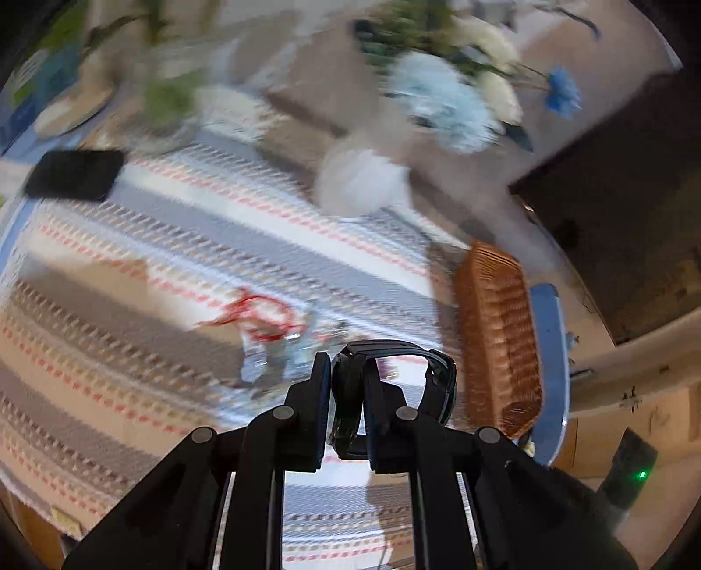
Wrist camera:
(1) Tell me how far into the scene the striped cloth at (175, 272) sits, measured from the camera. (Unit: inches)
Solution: About 8.5 in.
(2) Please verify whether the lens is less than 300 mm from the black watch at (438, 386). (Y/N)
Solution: Y
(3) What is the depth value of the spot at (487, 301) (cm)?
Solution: Roughly 41.8 cm from the viewpoint.
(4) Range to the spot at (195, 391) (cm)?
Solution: The depth is 19.4 cm.
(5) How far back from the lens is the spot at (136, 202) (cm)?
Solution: Roughly 21.1 cm.
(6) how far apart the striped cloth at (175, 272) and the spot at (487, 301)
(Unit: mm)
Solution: Around 450 mm.
